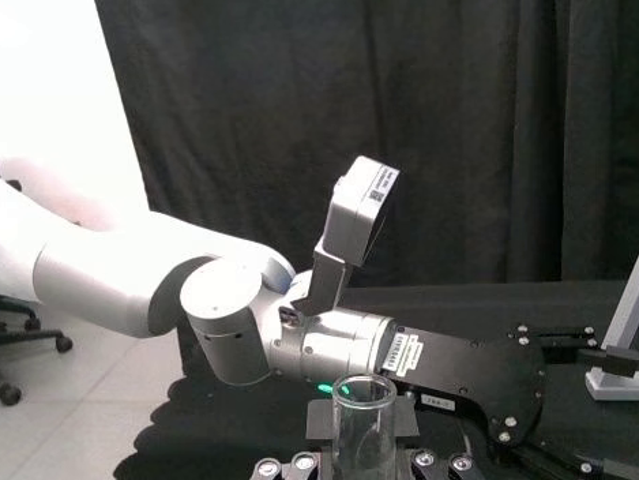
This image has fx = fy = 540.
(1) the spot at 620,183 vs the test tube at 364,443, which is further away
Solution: The spot at 620,183
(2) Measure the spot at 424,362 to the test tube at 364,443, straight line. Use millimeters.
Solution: 201 mm
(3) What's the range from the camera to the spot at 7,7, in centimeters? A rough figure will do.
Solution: 204 cm
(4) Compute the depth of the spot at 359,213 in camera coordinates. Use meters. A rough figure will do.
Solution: 0.26 m
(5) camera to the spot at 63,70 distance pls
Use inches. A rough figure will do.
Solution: 82 in
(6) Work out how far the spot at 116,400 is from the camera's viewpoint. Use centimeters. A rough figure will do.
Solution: 177 cm
